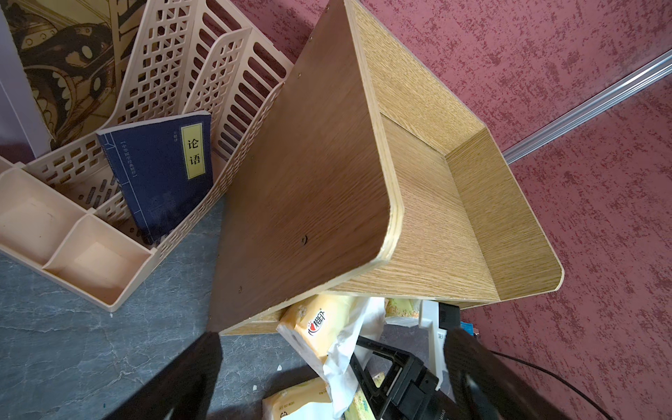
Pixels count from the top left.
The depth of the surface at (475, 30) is 469mm.
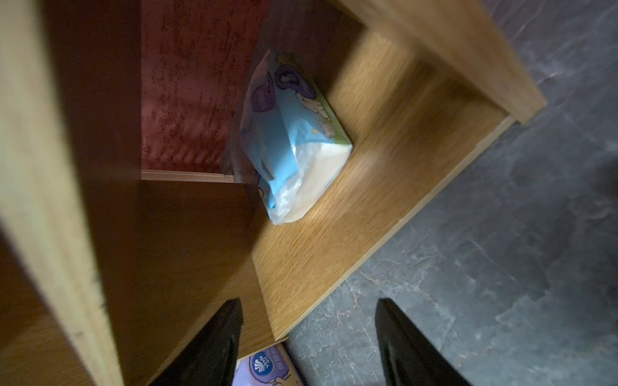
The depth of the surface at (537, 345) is 102mm.
